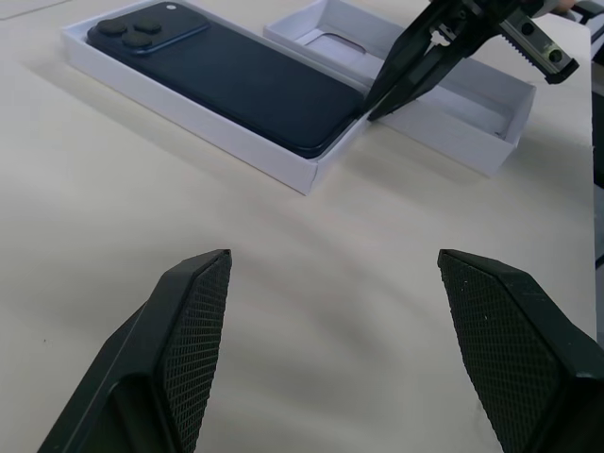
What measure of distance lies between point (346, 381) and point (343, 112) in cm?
15.0

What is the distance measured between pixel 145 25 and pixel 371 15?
0.174 meters

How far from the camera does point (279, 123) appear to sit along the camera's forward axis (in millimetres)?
198

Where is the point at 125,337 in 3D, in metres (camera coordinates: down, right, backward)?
(0.019, -0.030, -0.063)

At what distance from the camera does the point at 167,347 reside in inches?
2.39

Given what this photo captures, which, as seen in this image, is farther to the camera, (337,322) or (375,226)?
(375,226)

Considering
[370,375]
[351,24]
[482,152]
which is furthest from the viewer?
[351,24]

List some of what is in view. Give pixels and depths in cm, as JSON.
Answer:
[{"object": "lid", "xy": [472, 105], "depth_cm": 28.1}]

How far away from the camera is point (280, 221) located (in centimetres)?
17.8

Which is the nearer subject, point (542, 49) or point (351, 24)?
point (542, 49)

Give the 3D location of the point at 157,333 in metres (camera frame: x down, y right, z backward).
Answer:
(0.018, -0.025, -0.063)

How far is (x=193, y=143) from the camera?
197 mm

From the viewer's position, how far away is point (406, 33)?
21.0cm

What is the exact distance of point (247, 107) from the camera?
20.1cm

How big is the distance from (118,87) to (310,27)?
16.9 cm

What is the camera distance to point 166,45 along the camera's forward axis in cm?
22.0

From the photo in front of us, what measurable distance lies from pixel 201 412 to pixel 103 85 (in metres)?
0.202

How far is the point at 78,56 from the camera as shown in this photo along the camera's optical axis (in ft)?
0.690
